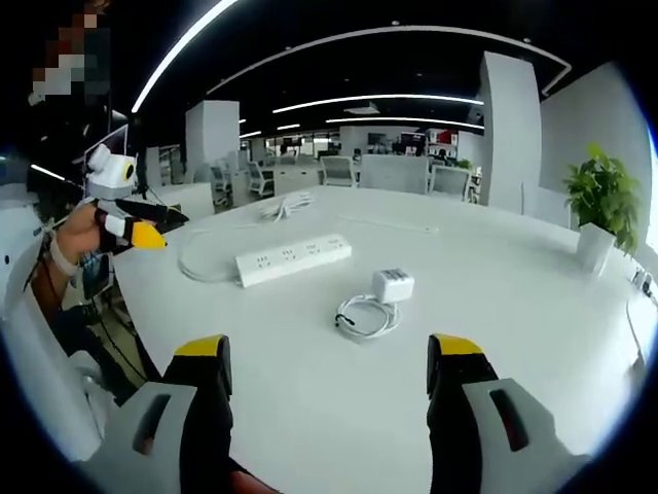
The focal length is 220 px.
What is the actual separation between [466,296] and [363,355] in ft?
0.62

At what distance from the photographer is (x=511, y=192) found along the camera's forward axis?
6.083 feet

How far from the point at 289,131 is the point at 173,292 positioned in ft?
18.39

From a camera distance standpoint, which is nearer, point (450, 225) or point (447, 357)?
point (447, 357)

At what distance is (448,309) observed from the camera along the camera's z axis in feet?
0.83

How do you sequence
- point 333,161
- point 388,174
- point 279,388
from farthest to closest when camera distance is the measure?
point 333,161 > point 388,174 > point 279,388

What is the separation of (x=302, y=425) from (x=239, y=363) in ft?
0.31

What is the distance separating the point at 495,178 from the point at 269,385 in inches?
111.78

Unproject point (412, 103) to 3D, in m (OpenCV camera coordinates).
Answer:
(2.065, -3.554, 4.260)

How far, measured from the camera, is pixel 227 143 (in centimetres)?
421.5

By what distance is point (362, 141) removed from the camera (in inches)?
194.43

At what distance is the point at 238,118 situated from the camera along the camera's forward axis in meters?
4.25

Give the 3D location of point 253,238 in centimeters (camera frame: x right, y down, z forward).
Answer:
(-18.6, -1.9, 50.6)

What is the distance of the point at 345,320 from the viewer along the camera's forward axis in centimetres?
23.8

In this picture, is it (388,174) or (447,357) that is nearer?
(447,357)

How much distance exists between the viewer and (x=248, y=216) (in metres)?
0.69

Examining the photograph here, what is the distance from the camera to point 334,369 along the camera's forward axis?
186mm

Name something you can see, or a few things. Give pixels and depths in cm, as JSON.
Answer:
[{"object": "power strip", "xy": [293, 258], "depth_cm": 35.3}, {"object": "white table", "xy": [495, 309], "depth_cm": 23.7}, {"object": "charger", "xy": [393, 284], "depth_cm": 25.8}]
